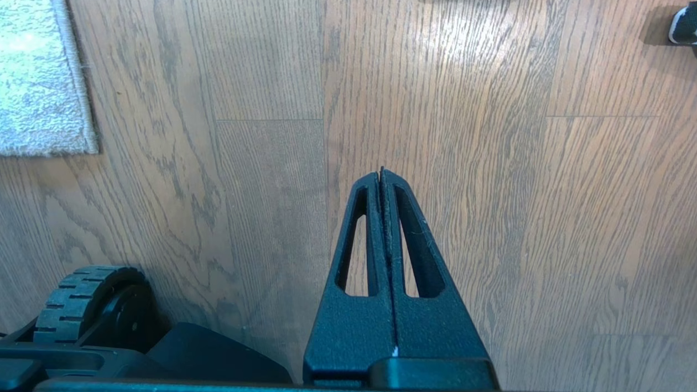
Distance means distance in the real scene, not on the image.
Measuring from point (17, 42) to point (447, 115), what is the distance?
0.471 metres

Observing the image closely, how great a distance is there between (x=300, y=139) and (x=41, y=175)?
0.337 m

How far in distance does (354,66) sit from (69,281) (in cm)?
40.2

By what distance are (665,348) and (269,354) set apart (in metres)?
0.591

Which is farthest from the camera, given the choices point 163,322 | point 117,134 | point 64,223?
point 163,322

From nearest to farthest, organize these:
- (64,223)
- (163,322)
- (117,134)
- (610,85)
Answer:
1. (610,85)
2. (117,134)
3. (64,223)
4. (163,322)

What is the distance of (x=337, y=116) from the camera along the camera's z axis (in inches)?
15.85

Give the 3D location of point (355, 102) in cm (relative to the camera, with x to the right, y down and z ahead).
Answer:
(0.7, -10.5, 39.6)

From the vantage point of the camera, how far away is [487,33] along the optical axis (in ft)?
1.207

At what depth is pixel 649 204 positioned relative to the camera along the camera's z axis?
1.421 feet

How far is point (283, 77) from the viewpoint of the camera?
1.279 ft

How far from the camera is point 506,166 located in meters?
0.419

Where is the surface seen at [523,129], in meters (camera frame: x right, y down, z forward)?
(0.199, -0.076, 0.403)

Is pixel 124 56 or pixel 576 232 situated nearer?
pixel 124 56

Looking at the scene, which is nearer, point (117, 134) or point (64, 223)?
point (117, 134)

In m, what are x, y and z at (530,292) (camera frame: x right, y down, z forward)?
(0.249, 0.133, 0.484)

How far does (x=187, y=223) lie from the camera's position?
45.9 centimetres

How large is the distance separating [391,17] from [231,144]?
8.95 inches

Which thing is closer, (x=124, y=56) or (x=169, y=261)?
(x=124, y=56)

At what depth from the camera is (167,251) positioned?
477 millimetres

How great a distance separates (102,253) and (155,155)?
17.5 centimetres

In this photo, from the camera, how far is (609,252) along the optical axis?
459mm

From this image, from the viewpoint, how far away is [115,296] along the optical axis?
0.425 metres
